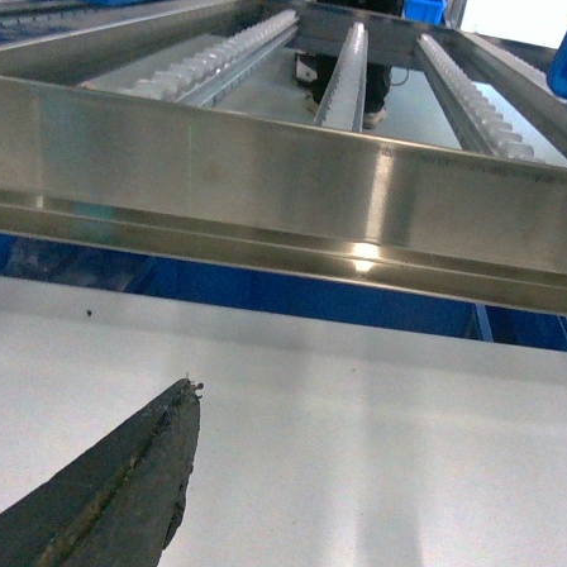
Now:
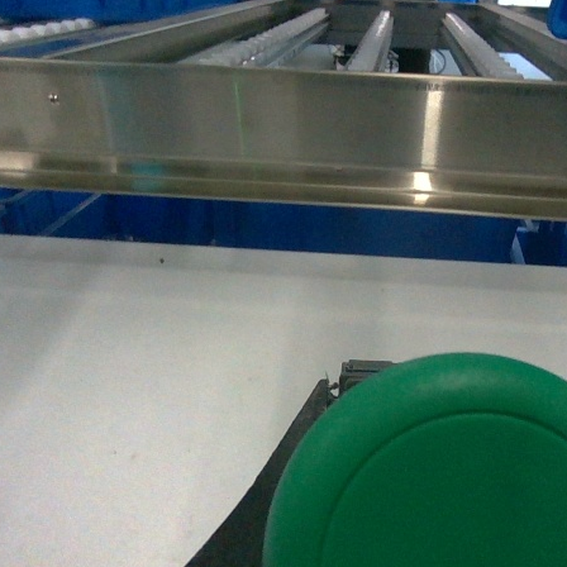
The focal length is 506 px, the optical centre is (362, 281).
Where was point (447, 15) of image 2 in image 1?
[422, 37]
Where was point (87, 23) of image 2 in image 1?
out of view
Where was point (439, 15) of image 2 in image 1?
[414, 35]
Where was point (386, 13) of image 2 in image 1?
[360, 26]
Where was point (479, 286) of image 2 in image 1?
[459, 370]
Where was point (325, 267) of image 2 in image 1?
[287, 335]
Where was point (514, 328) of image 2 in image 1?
[498, 428]
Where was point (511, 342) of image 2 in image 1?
[496, 447]
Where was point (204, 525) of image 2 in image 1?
out of view
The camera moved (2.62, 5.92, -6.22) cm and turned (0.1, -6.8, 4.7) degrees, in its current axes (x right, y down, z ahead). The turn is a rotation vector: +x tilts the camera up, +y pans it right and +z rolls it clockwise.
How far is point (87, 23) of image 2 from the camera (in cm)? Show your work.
Same point in image 1: out of view, so can't triangulate
Depth by eye ≈ 80.1 cm
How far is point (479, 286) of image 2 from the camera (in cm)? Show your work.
Same point in image 1: (459, 370)
Lens distortion: small
Without the rotation = (459, 370) rotated by (-0.1, 6.8, -4.7) degrees = (530, 363)
Shift in y = 363 - 286 = 77 px
Pixels from centre = 363 - 281 = 82 px
Depth = (focal length · move down - pixels from centre · move ahead) / shift = (506 · 5.92 - 82 · (-6.22)) / 77 = (2995.52 - (-510.04)) / 77 = 3505.56 / 77 = 45.5 cm
